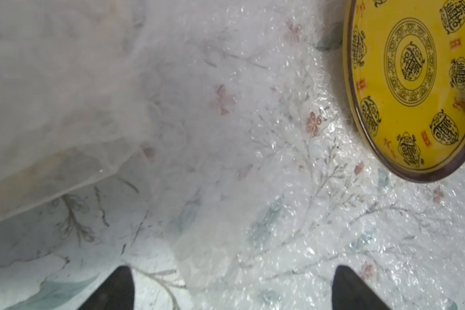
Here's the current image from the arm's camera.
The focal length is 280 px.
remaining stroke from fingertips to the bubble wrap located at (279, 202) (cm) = 5.2
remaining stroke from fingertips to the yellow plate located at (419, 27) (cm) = 12.8
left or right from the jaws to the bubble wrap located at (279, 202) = right
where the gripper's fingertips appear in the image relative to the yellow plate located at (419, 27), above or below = below
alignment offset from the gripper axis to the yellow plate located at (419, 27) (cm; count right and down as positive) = (+12.1, -5.9)
